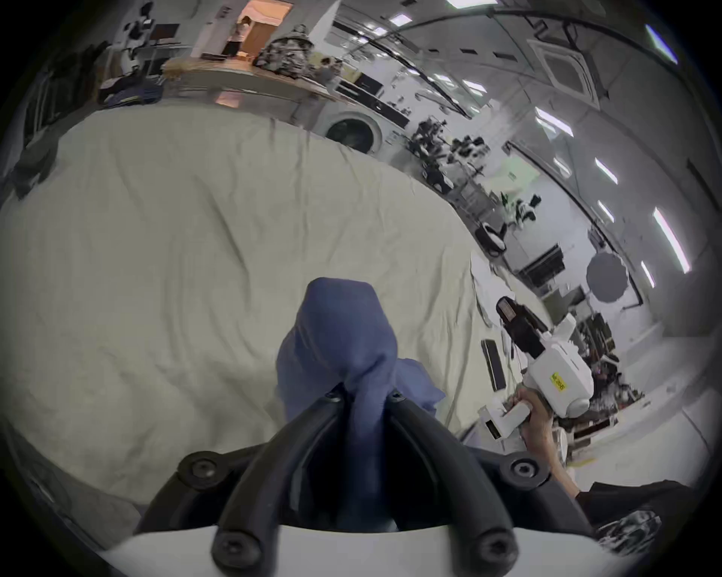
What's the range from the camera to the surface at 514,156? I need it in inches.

148.8 inches

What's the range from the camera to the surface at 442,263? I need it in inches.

26.1 inches

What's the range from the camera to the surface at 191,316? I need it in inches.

8.4 inches

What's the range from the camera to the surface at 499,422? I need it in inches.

10.5 inches

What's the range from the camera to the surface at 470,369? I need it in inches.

18.8 inches

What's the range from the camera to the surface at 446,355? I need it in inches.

17.8 inches

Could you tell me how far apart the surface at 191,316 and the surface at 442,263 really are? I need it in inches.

26.3 inches

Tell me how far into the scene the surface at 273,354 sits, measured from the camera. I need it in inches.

10.1 inches

